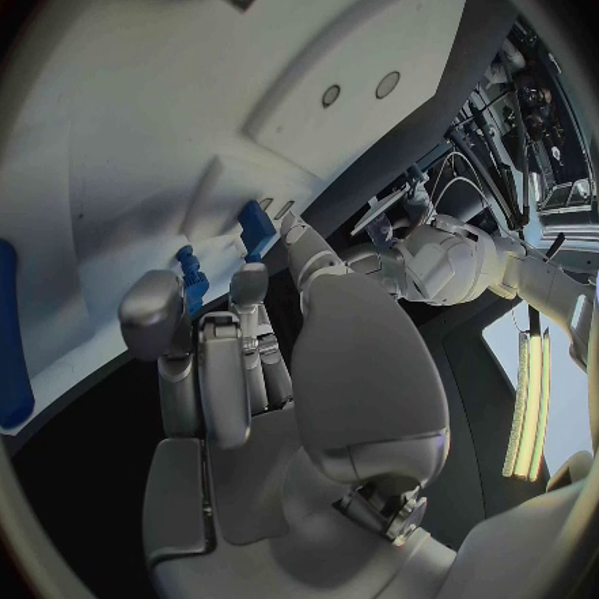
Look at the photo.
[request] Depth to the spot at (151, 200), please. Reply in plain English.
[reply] Roughly 6.6 cm.
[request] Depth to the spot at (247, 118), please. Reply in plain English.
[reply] Roughly 6.9 cm.
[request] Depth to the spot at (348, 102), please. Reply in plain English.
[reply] Roughly 8.6 cm.
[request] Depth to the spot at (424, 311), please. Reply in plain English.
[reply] Roughly 264.6 cm.
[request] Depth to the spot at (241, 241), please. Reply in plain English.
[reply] Roughly 17.1 cm.
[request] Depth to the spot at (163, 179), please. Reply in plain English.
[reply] Roughly 6.3 cm.
